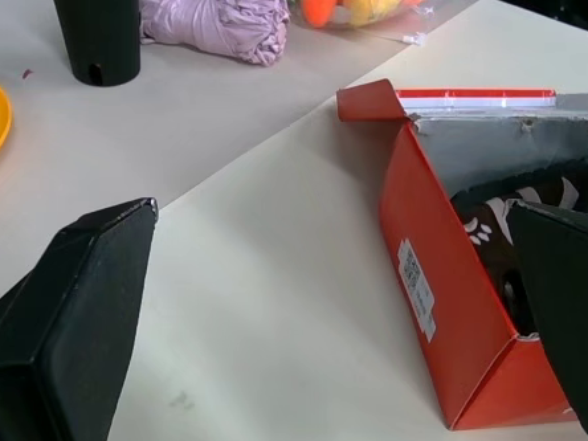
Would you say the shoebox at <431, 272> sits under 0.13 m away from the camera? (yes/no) no
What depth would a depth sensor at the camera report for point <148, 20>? Roughly 0.441 m.
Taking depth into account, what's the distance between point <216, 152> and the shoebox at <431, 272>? Straight line: 0.180 m.
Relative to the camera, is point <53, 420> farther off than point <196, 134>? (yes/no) no
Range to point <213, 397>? I'd estimate 0.240 m.
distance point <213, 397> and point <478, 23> Just about 0.525 m.
